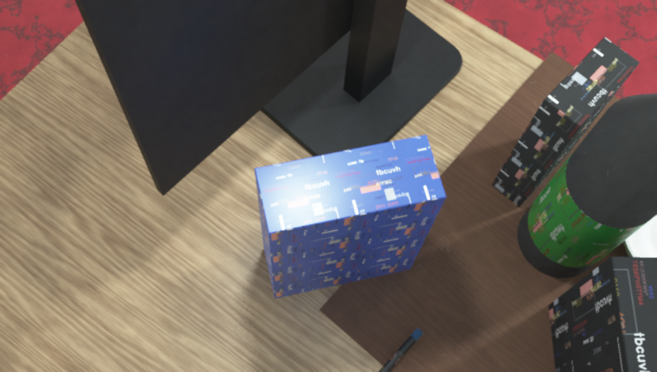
<question>Need depth of the box at (563, 119) from the camera.</question>
<answer>0.651 metres</answer>
<question>Quick one: depth of the point at (521, 235)?</question>
<answer>0.787 metres</answer>
<question>Checking: how far is the point at (551, 238) from my camera right now?</question>
<answer>0.721 metres</answer>
